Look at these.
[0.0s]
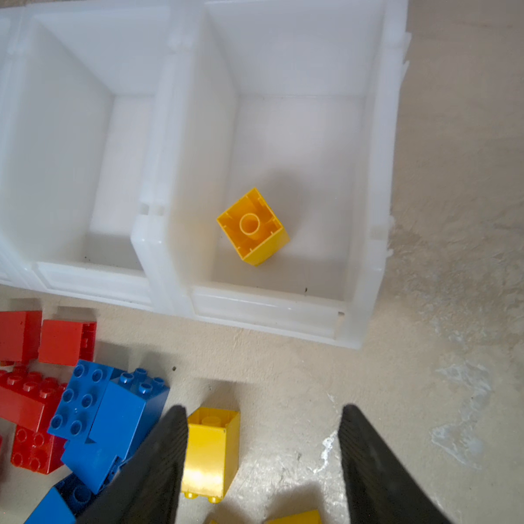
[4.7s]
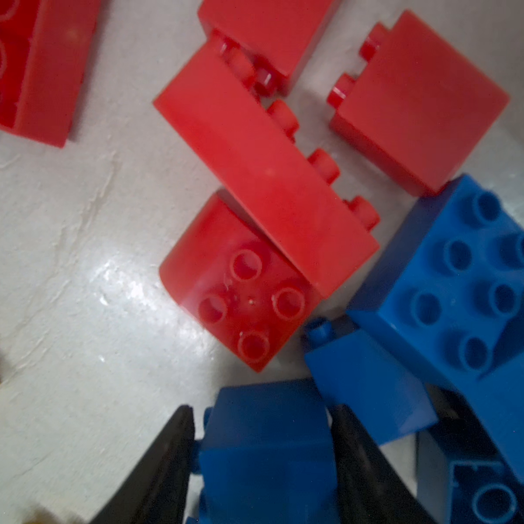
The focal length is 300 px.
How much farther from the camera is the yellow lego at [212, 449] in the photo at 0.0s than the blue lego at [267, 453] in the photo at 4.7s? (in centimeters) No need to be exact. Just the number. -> 10
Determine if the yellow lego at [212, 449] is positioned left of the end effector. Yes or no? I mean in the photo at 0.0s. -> Yes
